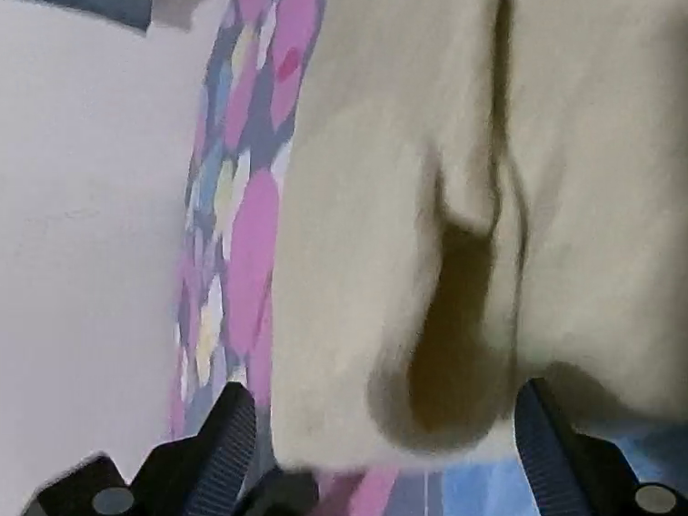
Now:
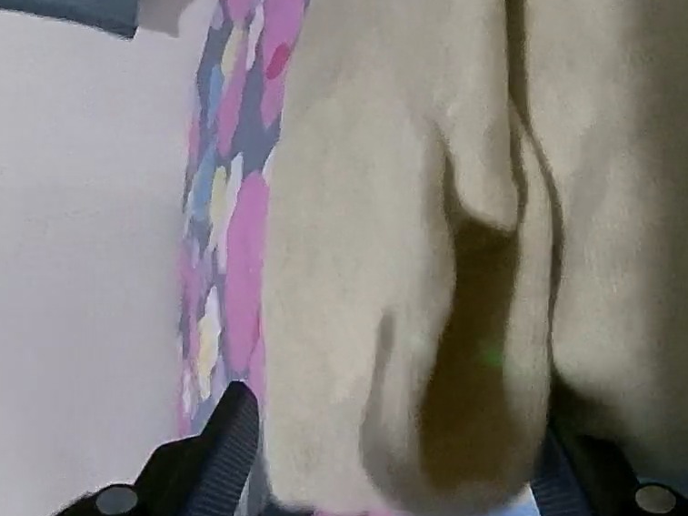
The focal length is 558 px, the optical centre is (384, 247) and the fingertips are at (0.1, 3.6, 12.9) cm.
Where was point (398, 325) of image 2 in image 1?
[390, 312]
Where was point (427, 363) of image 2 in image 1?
[413, 343]
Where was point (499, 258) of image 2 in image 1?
[477, 255]
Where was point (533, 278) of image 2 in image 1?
[504, 271]
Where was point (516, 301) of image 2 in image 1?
[490, 290]
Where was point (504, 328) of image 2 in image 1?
[480, 313]
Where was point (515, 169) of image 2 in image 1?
[493, 183]
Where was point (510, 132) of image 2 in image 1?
[491, 152]
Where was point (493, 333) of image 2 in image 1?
[468, 317]
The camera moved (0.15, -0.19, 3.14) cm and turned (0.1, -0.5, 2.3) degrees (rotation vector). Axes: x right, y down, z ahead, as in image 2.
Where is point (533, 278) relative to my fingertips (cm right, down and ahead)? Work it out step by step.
In image 1: (504, 271)
Lens distortion: too large to triangulate
Depth ≈ 11.2 cm
Right of the camera = (x - centre x) × depth / focal length = (533 - 384) × 11.2 / 558 = 3.0 cm
Down from the camera = (y - centre y) × depth / focal length = (278 - 247) × 11.2 / 558 = 0.6 cm
From the fingertips = (right, down, depth) - fingertips = (3.0, 0.6, 11.2) - (0.1, 3.6, 12.9) = (2.9, -3.0, -1.7) cm
Between the fingers? no
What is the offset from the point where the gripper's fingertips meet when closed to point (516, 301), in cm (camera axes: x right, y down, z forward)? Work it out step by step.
In image 1: (490, 290)
Lens distortion: too large to triangulate
Depth ≈ 11.2 cm
Right of the camera = (x - centre x) × depth / focal length = (516 - 384) × 11.2 / 558 = 2.6 cm
Down from the camera = (y - centre y) × depth / focal length = (301 - 247) × 11.2 / 558 = 1.1 cm
From the fingertips = (right, down, depth) - fingertips = (2.6, 1.1, 11.2) - (0.1, 3.6, 12.9) = (2.5, -2.5, -1.7) cm
Between the fingers? no
